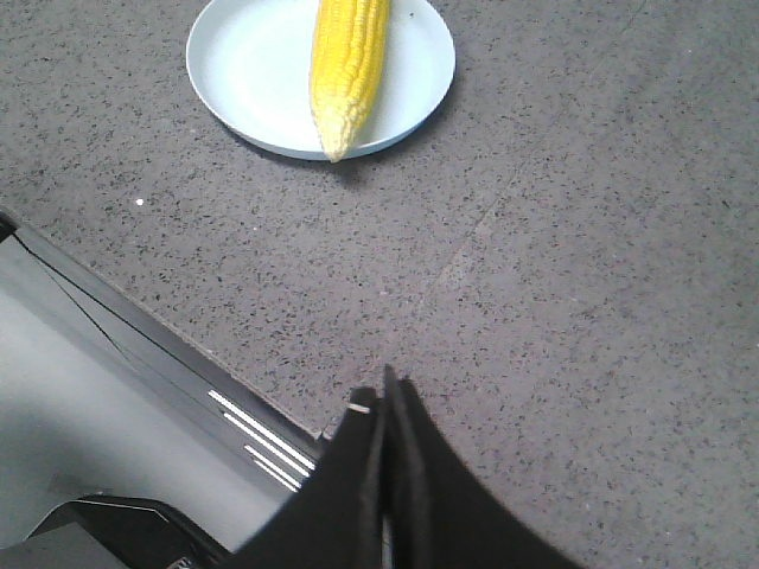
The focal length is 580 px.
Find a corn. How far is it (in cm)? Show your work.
Pixel: (351, 26)
Opposite edges: (311, 75), (378, 83)
Size in the image = sqrt((378 - 311)**2 + (83 - 75)**2) = 67 px
Physical size ~ 4.3 cm
Depth = focal length * physical size / size in the image = 580 * 4.3 / 67 = 37.2 cm
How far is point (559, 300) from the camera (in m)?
0.34
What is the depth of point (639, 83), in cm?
43.4
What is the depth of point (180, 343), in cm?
32.9
